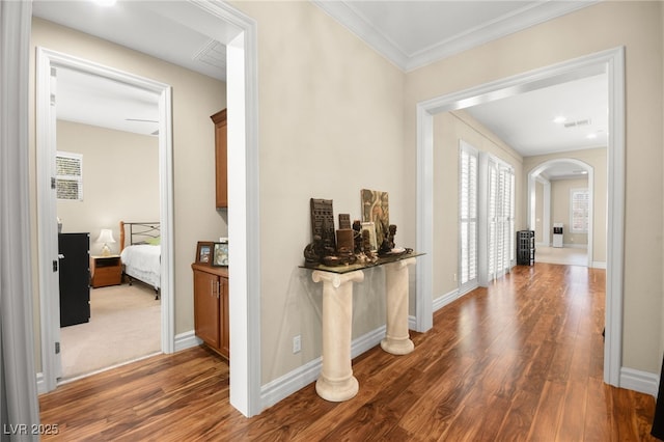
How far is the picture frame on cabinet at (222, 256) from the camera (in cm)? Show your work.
Opposite edges: (221, 242), (221, 266)
Real size ≈ 21.6 cm
Size in the image = 266 - 242 = 24 px
Focal length ≈ 300 px
Depth = focal length · real size / size in the image = 300 · 21.6 / 24 = 270.0 cm
